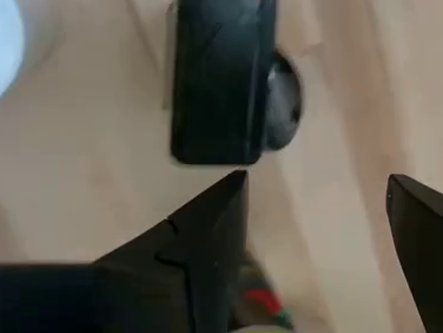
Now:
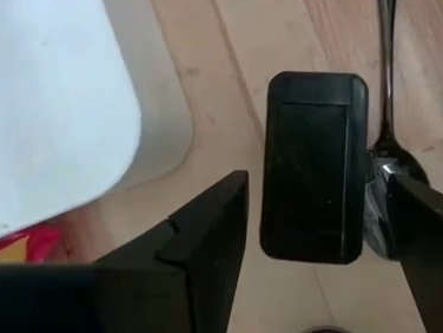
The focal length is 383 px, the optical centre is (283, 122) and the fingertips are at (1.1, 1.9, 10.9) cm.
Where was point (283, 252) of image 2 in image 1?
[194, 159]
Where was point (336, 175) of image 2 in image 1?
[243, 94]
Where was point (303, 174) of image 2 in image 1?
[213, 93]
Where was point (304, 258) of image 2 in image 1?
[212, 161]
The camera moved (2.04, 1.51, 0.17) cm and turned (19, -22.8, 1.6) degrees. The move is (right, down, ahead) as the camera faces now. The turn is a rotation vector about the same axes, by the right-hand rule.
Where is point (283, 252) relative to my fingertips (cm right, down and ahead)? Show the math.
In image 1: (194, 159)
Lens distortion: small
Corrected for the turn = (194, 159) rotated by (-19, 22.8, -1.6) degrees = (352, 298)
Disparity in x = 352 - 283 = 69 px
Pixels from centre = 352 - 283 = 69 px
Depth = (focal length * move right - pixels from centre * move ahead) / disparity = (383 * 2.04 - 69 * 0.17) / 69 = (781.32 - 11.73) / 69 = 769.59 / 69 = 11.2 cm
Right of the camera = (x - centre x) * depth / focal length = (283 - 283) * 11.2 / 383 = 0.0 cm
Down from the camera = (y - centre y) * depth / focal length = (252 - 122) * 11.2 / 383 = 3.8 cm
Offset = (right, down, depth) - fingertips = (0.0, 3.8, 11.2) - (1.1, 1.9, 10.9) = (-1.1, 1.9, 0.3) cm
Between the fingers? no
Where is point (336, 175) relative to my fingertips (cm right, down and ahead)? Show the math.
In image 1: (243, 94)
Lens distortion: small
Corrected for the turn = (243, 94) rotated by (-19, 22.8, -1.6) degrees = (403, 226)
Disparity in x = 403 - 336 = 67 px
Pixels from centre = 403 - 283 = 120 px
Depth = (focal length * move right - pixels from centre * move ahead) / disparity = (383 * 2.04 - 120 * 0.17) / 67 = (781.32 - 20.4) / 67 = 760.92 / 67 = 11.4 cm
Right of the camera = (x - centre x) * depth / focal length = (336 - 283) * 11.4 / 383 = 1.6 cm
Down from the camera = (y - centre y) * depth / focal length = (175 - 122) * 11.4 / 383 = 1.6 cm
Offset = (right, down, depth) - fingertips = (1.6, 1.6, 11.4) - (1.1, 1.9, 10.9) = (0.5, -0.3, 0.5) cm
Between the fingers? maybe
